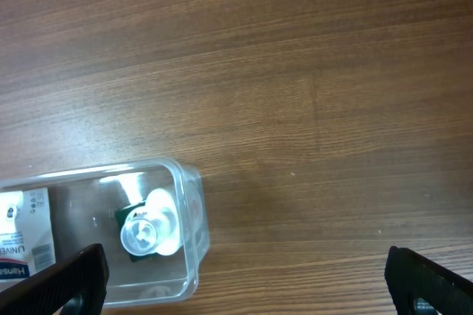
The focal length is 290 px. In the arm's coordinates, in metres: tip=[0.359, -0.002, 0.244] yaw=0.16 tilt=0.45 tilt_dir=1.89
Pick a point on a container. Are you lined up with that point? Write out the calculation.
Container: pixel (93, 190)
Where the gripper would land: (271, 185)
Offset right in the image ≈ -0.230 m
Offset up in the image ≈ -0.012 m
Image right, in the arm's axes = (cos(yaw), sin(yaw)) = (cos(0.16), sin(0.16)) = (0.987, 0.159)
Image up, in the arm's axes = (-sin(yaw), cos(yaw)) = (-0.159, 0.987)
Move = offset right · image right + offset up · image up = -0.230 · (0.987, 0.159) + (-0.012) · (-0.159, 0.987) = (-0.225, -0.048) m
New position = tip + move = (0.359, -0.002) + (-0.225, -0.048) = (0.134, -0.050) m
Distance to move = √((-0.225)² + (-0.048)²) = 0.230 m
Lined up (within 0.02 m)? 0.230 ≥ 0.02, so no
